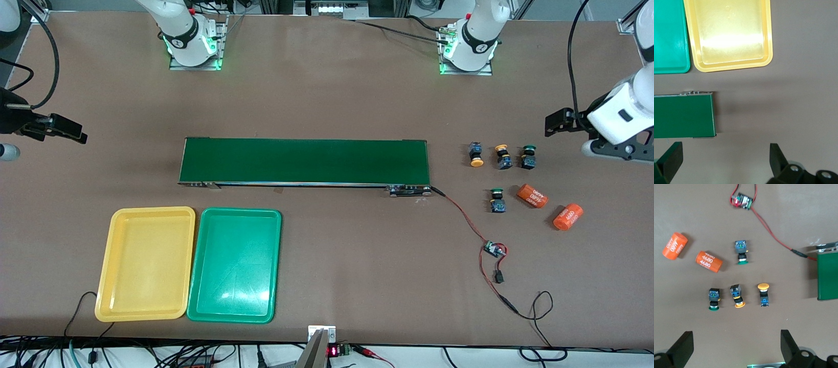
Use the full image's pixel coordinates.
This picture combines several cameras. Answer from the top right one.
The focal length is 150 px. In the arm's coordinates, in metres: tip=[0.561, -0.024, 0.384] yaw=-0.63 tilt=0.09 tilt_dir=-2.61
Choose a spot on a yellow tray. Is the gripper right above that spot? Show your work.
Yellow tray: at (728, 35)
Going straight down, the gripper lands at: (737, 88)
Gap right in the picture ~ -0.027 m
Gap up in the picture ~ 0.183 m
Picture right, in the arm's axes = (cos(yaw), sin(yaw)) = (cos(-0.63), sin(-0.63)) = (0.808, -0.589)
Picture up, in the arm's axes = (-sin(yaw), cos(yaw)) = (0.589, 0.808)
Move = gap right * picture right + gap up * picture up = -0.027 * (0.808, -0.589) + 0.183 * (0.589, 0.808) = (0.086, 0.164) m
New position = tip + move = (0.561, -0.024) + (0.086, 0.164) = (0.647, 0.140) m
Length of the move = sqrt(0.086**2 + 0.164**2) = 0.185 m
Lined up (within 0.02 m)? 0.185 >= 0.02, so no
